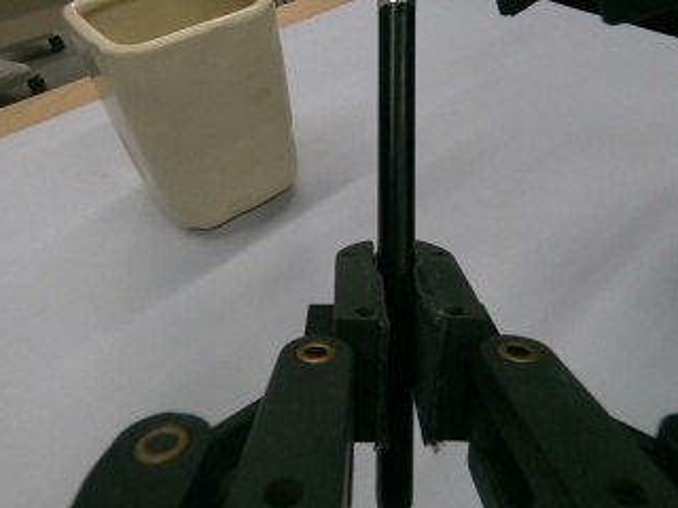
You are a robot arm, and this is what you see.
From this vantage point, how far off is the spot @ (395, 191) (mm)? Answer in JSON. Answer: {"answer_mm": 80}
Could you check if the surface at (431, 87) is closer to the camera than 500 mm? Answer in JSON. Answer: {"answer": true}
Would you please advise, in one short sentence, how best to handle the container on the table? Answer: Please grip it gently by its sides or rim and keep it upright, as it looks like it could be ceramic.
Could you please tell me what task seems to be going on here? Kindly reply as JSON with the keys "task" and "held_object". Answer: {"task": "possibly placing the held object into the cream cup", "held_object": "thin black pen-like stick"}
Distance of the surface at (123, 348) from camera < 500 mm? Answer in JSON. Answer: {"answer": true}
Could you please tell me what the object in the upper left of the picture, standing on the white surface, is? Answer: A cream-coloured, squarish cup.
